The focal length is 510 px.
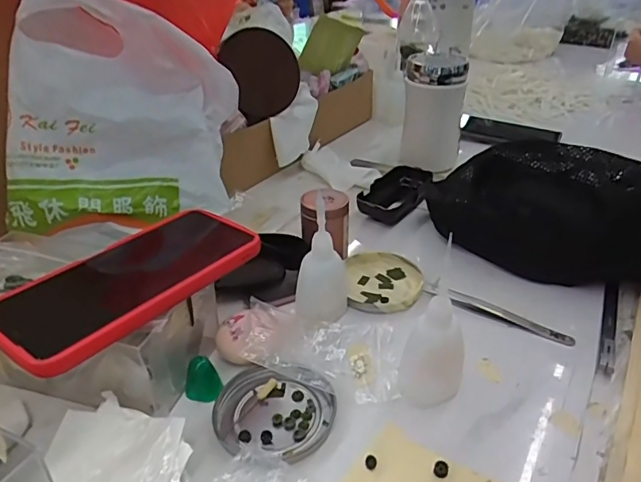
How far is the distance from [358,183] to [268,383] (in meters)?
0.331

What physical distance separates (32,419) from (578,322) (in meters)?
0.412

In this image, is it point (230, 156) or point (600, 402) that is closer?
point (600, 402)

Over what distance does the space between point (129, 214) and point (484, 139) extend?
1.686 ft

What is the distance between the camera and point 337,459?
1.025 feet

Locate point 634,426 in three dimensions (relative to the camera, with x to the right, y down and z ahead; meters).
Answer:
(0.206, 0.121, 0.319)

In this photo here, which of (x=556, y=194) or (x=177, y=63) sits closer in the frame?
(x=556, y=194)

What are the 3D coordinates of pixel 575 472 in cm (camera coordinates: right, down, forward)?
(15.6, 14.1, 29.9)

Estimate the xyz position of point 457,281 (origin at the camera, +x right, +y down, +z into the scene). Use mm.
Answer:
(123, 36, 446)

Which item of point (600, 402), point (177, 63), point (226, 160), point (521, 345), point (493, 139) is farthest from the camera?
point (493, 139)

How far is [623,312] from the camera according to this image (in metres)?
0.417

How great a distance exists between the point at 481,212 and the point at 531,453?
0.225m

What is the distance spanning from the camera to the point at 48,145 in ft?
1.506

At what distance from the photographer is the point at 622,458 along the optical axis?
0.301m

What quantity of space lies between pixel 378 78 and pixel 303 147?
0.979ft

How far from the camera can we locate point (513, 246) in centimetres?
46.0

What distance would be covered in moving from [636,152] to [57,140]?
33.54 inches

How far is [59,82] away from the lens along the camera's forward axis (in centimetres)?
45.5

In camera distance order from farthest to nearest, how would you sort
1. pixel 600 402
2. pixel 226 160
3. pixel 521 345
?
pixel 226 160 → pixel 521 345 → pixel 600 402

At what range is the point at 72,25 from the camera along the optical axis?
447 millimetres

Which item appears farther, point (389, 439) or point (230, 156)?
point (230, 156)

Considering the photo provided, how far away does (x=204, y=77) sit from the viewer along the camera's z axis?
1.668ft

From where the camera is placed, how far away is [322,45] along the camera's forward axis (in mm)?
723
